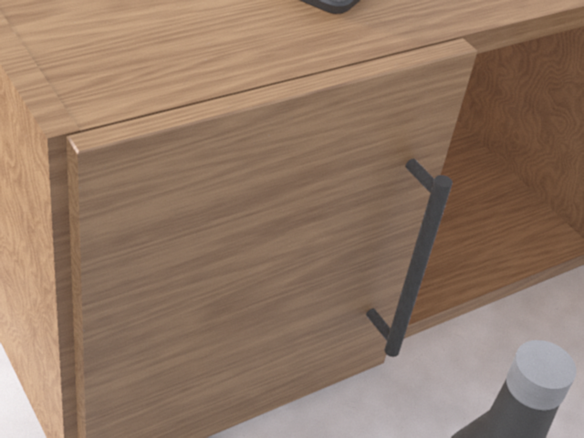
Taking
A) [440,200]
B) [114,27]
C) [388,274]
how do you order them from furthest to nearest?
[388,274] → [440,200] → [114,27]

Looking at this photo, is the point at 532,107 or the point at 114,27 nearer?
the point at 114,27

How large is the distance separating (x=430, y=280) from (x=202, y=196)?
34.0cm

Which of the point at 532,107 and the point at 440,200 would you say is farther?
the point at 532,107

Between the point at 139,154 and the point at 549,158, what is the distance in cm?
51.1

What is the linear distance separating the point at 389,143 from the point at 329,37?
73 mm

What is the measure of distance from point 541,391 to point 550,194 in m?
0.456

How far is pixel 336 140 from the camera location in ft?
1.820

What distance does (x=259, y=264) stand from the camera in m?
0.593

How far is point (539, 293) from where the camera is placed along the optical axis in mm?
846

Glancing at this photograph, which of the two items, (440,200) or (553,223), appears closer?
(440,200)

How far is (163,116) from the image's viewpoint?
48.7cm

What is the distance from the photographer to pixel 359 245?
0.637 m

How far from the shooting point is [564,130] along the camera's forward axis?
863 millimetres

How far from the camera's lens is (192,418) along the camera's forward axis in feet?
2.191

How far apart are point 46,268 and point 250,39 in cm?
16.8

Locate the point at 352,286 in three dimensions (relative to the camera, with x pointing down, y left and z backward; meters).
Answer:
(0.045, -0.041, -0.666)

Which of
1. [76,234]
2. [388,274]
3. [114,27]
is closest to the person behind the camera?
[76,234]

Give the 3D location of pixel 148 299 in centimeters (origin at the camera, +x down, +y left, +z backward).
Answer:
(4.6, 8.1, -55.9)

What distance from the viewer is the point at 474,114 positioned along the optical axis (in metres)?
0.963

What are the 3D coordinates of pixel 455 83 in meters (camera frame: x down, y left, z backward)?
(-0.080, -0.096, -0.579)

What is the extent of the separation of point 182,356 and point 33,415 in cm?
14.9

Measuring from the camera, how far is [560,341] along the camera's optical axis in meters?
0.808
